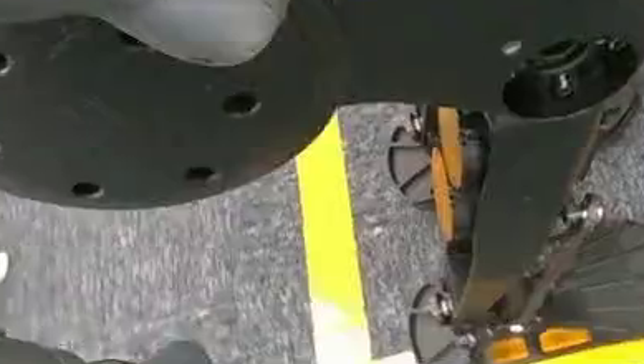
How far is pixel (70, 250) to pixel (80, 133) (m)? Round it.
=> Approximately 0.94 m.
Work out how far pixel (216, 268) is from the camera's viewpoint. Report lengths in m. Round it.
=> Close to 0.91 m.
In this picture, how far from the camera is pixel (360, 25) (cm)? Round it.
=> Maybe 23 cm.
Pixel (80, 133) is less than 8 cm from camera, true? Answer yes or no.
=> No
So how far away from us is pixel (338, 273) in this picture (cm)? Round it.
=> Close to 82 cm.
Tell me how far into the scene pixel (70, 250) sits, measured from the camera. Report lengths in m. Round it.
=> It's roughly 1.06 m from the lens.
